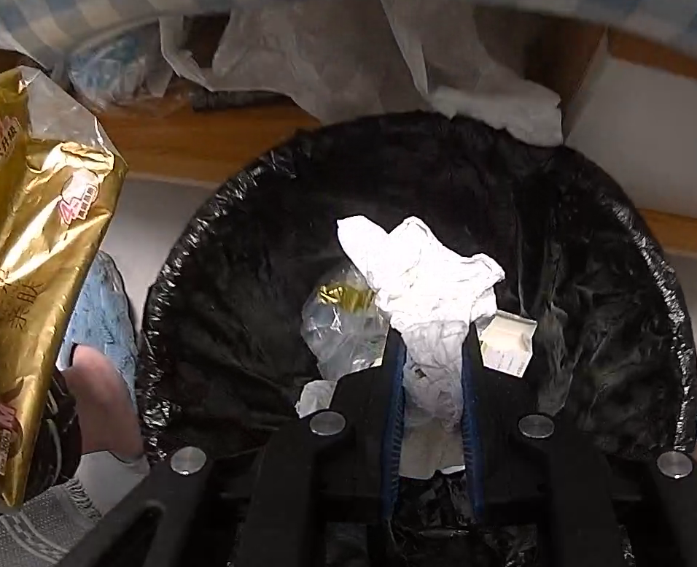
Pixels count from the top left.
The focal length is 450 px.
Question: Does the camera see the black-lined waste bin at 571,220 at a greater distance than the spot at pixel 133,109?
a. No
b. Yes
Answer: a.

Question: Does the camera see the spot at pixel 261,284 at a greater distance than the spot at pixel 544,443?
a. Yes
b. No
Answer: a.

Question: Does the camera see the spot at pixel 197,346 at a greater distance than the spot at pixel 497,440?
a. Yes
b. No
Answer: a.

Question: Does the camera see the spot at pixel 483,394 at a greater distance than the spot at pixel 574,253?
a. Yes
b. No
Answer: b.

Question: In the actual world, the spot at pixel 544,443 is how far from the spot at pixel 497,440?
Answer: 0.9 centimeters

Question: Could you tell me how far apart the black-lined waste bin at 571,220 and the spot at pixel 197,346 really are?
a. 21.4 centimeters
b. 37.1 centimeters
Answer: a.

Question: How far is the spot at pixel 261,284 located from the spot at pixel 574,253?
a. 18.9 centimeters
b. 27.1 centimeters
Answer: a.

